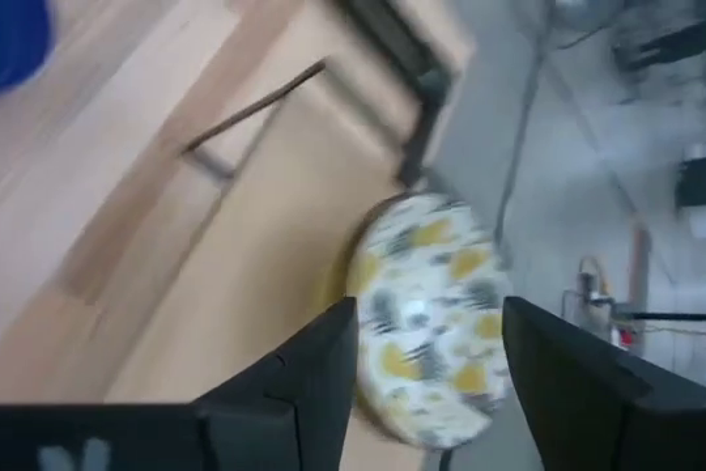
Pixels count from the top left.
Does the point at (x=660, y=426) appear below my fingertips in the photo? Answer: yes
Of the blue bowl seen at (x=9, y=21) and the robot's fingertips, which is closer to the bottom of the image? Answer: the robot's fingertips
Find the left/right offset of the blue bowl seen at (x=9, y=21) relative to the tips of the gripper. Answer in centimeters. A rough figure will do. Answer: left: 24
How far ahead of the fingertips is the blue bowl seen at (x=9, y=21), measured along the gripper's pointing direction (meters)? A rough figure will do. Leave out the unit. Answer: 0.19
